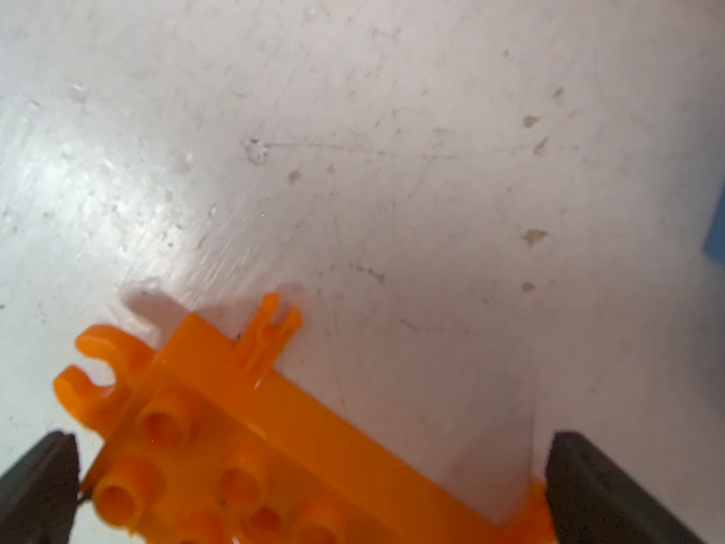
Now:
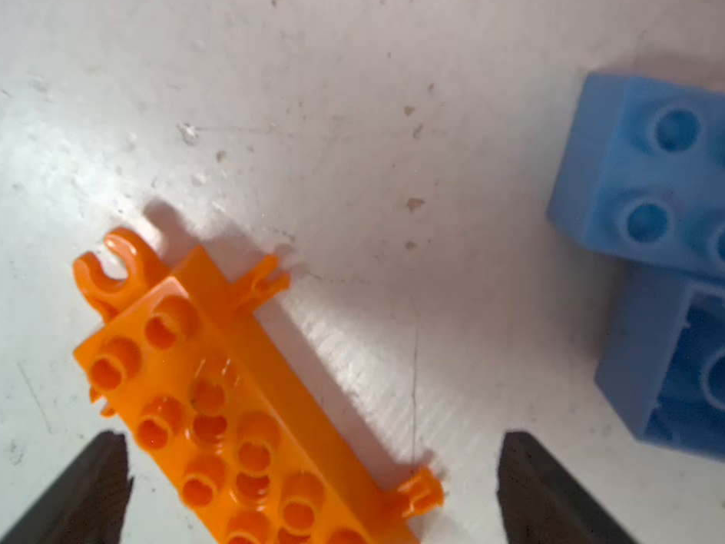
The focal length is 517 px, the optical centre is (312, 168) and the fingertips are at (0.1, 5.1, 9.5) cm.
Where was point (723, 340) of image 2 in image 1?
out of view
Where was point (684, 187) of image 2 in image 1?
out of view
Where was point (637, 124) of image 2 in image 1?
out of view
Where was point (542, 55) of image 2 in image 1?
[701, 51]
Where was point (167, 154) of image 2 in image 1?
[229, 176]
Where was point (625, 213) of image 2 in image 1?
out of view
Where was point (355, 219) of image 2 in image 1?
[459, 255]
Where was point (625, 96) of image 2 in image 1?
out of view
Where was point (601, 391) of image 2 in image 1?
out of view
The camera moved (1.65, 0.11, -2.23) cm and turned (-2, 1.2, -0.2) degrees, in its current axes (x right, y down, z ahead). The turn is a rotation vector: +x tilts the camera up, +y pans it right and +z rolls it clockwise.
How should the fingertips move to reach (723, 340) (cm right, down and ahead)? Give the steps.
In image 1: out of view, so can't triangulate
Estimated depth ≈ 10.4 cm
Right of the camera ≈ 8.3 cm
Down from the camera ≈ 3.2 cm
From the fingertips = (right, down, depth) - fingertips = (8.3, 3.2, 10.4) - (0.1, 5.1, 9.5) = (8.2, -1.9, 0.9) cm
Between the fingers? no
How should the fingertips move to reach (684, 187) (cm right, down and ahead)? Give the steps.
In image 1: out of view, so can't triangulate
Estimated depth ≈ 10.1 cm
Right of the camera = (x - centre x) · depth / focal length = (684 - 312) · 10.1 / 517 = 7.3 cm
Down from the camera = (y - centre y) · depth / focal length = (187 - 168) · 10.1 / 517 = 0.4 cm
From the fingertips = (right, down, depth) - fingertips = (7.3, 0.4, 10.1) - (0.1, 5.1, 9.5) = (7.2, -4.7, 0.6) cm
Between the fingers? no
